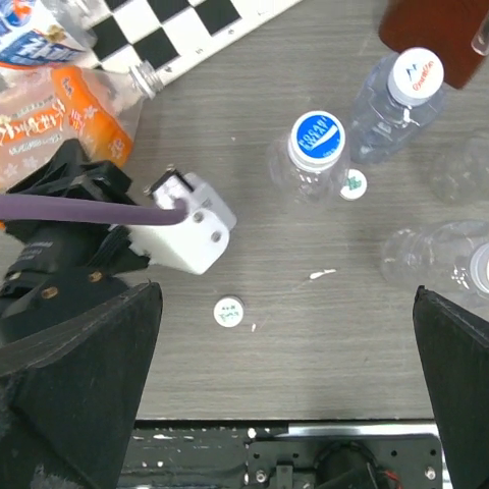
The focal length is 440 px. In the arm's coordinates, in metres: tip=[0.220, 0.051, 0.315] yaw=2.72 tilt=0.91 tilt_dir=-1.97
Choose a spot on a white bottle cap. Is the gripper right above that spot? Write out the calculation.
White bottle cap: pixel (415, 82)
Where the gripper would land: (297, 269)
Gap right in the picture ≈ 0.075 m
Gap up in the picture ≈ 0.123 m
Picture right, in the arm's axes = (cos(yaw), sin(yaw)) = (cos(2.72), sin(2.72)) = (-0.912, 0.409)
Picture up, in the arm's axes = (-sin(yaw), cos(yaw)) = (-0.409, -0.912)
Move = gap right · picture right + gap up · picture up = 0.075 · (-0.912, 0.409) + 0.123 · (-0.409, -0.912) = (-0.119, -0.082) m
Goal = tip + move = (0.220, 0.051) + (-0.119, -0.082) = (0.101, -0.031) m
Length of the move = √((-0.119)² + (-0.082)²) = 0.145 m
Lined up (within 0.02 m)? 0.145 ≥ 0.02, so no
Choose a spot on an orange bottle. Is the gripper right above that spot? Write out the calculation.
Orange bottle: pixel (66, 102)
Where the gripper would land: (297, 269)
Gap right in the picture ≈ -0.192 m
Gap up in the picture ≈ 0.141 m
Picture right, in the arm's axes = (cos(yaw), sin(yaw)) = (cos(2.72), sin(2.72)) = (-0.912, 0.409)
Picture up, in the arm's axes = (-sin(yaw), cos(yaw)) = (-0.409, -0.912)
Move = gap right · picture right + gap up · picture up = -0.192 · (-0.912, 0.409) + 0.141 · (-0.409, -0.912) = (0.117, -0.207) m
Goal = tip + move = (0.220, 0.051) + (0.117, -0.207) = (0.337, -0.156) m
Length of the move = √(0.117² + (-0.207)²) = 0.238 m
Lined up (within 0.02 m)? 0.238 ≥ 0.02, so no
